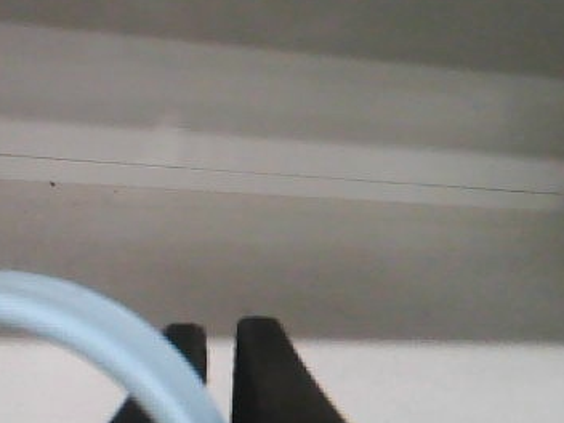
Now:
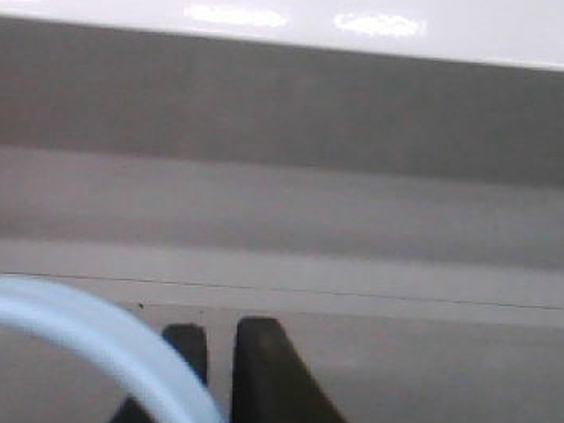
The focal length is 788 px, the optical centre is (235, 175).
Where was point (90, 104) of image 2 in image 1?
out of view
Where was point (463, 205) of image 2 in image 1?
[380, 86]
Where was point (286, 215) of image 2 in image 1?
[203, 93]
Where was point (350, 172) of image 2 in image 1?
[269, 49]
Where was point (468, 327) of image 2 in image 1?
[378, 206]
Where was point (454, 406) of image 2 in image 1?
[362, 278]
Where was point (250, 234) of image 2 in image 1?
[166, 112]
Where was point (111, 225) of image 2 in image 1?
[20, 100]
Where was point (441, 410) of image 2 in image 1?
[349, 283]
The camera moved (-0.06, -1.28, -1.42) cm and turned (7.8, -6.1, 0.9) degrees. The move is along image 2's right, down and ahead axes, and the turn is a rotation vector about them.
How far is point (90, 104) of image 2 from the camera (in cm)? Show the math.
In image 1: out of view, so can't triangulate
Estimated depth ≈ 61.0 cm
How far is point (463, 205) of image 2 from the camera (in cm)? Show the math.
In image 1: (380, 86)
Lens distortion: small
Without the rotation = (380, 86) rotated by (-7.8, 6.1, -0.9) degrees = (467, 190)
Shift in y = 190 - 205 = -15 px
Pixels from centre = 190 - 175 = 15 px
Depth = (focal length × move down - pixels from centre × move ahead) / shift = (788 × (-1.28) - 15 × (-1.42)) / (-15) = (-1008.64 - (-21.3)) / (-15) = -987.34 / (-15) = 65.8 cm
